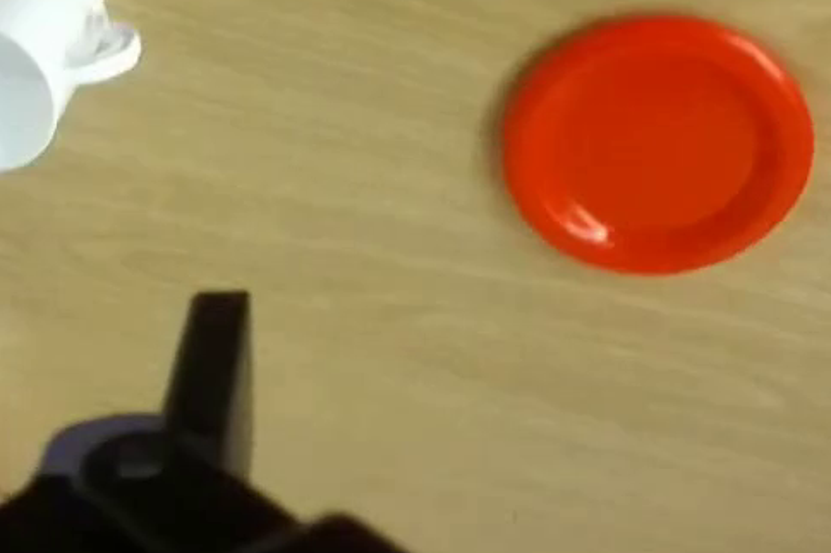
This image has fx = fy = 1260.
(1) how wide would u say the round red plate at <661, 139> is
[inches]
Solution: I'd estimate 5.3 inches.
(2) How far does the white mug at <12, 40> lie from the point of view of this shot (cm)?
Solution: Around 48.9 centimeters.
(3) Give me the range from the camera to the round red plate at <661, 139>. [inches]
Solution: I'd say 22.1 inches.
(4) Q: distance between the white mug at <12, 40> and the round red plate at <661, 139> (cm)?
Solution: 28.1 centimeters
